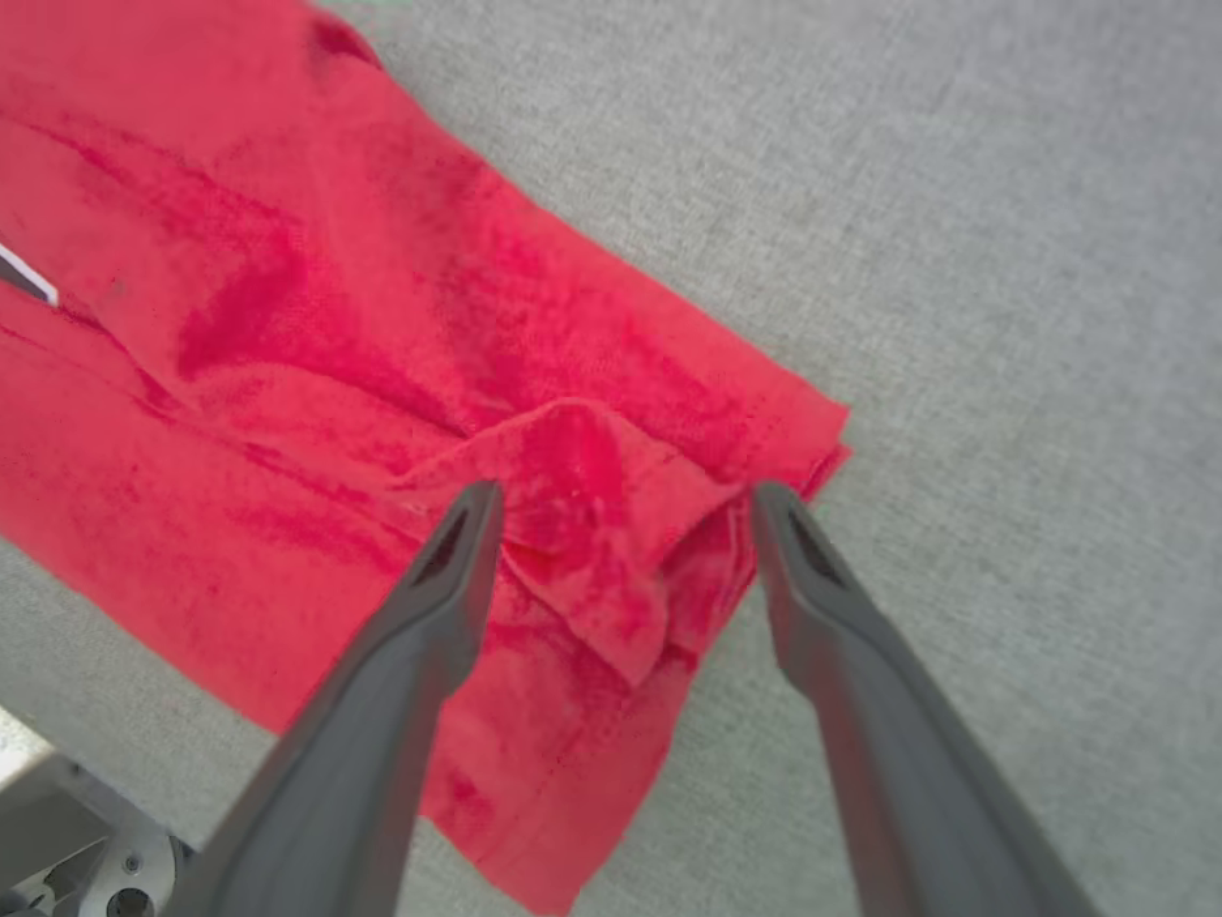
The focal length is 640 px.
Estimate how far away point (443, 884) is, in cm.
15.0
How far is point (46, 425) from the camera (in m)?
0.151
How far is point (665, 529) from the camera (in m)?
0.134
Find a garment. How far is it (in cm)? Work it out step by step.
Pixel: (259, 328)
Endpoints: (80, 591), (429, 119)
Span in pixels = √((429 − 80)² + (591 − 119)²) = 587 px
Real span ≈ 14.0 cm
Distance = focal length × real span ÷ span in pixels = 640 × 14.0 ÷ 587 = 15.3 cm
